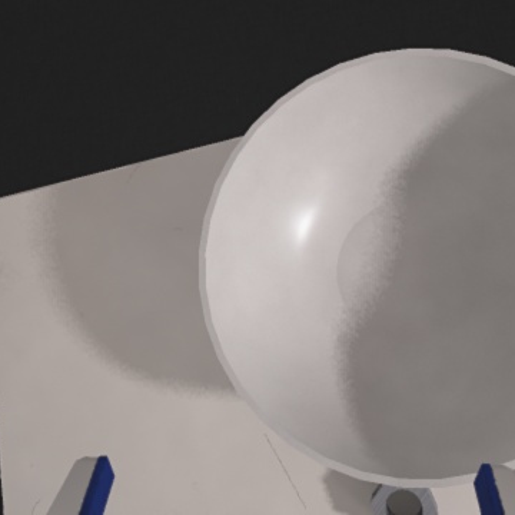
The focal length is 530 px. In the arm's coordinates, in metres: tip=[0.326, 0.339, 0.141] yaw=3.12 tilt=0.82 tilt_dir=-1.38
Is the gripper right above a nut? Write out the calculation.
Nut: at (385, 509)
Going straight down, the gripper lands at: (351, 404)
Gap right in the image ~ 0.015 m
Gap up in the image ~ -0.047 m
Image right, in the arm's axes = (cos(yaw), sin(yaw)) = (cos(3.12), sin(3.12)) = (-1.000, 0.022)
Image up, in the arm's axes = (-sin(yaw), cos(yaw)) = (-0.022, -1.000)
Move = gap right * image right + gap up * image up = 0.015 * (-1.000, 0.022) + (-0.047) * (-0.022, -1.000) = (-0.014, 0.047) m
Goal = tip + move = (0.326, 0.339) + (-0.014, 0.047) = (0.312, 0.386) m
Distance to move = sqrt((-0.014)**2 + 0.047**2) = 0.049 m
Lined up (within 0.02 m)? 0.049 >= 0.02, so no
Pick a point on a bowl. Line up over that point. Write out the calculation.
Bowl: at (424, 268)
Going straight down, the gripper lands at: (351, 404)
Gap right in the image ~ 0.031 m
Gap up in the image ~ 0.062 m
Image right, in the arm's axes = (cos(yaw), sin(yaw)) = (cos(3.12), sin(3.12)) = (-1.000, 0.022)
Image up, in the arm's axes = (-sin(yaw), cos(yaw)) = (-0.022, -1.000)
Move = gap right * image right + gap up * image up = 0.031 * (-1.000, 0.022) + 0.062 * (-0.022, -1.000) = (-0.032, -0.061) m
Goal = tip + move = (0.326, 0.339) + (-0.032, -0.061) = (0.294, 0.278) m
Distance to move = sqrt((-0.032)**2 + (-0.061)**2) = 0.069 m
Lined up already (within 0.02 m)? 0.069 >= 0.02, so no
